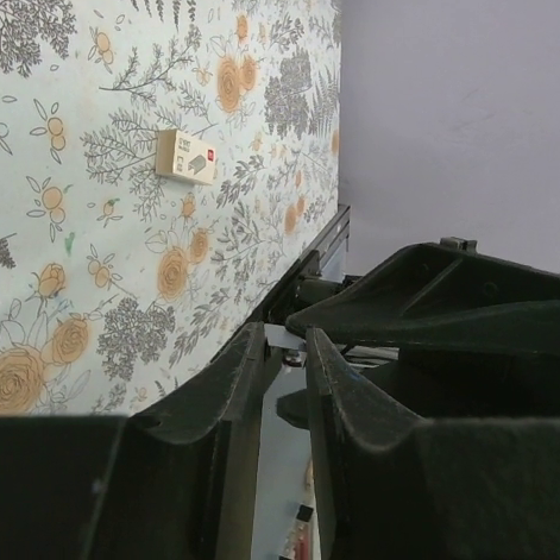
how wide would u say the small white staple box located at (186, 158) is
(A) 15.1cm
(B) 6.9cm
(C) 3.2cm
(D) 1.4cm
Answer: C
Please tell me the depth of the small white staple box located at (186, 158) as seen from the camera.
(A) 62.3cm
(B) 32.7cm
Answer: B
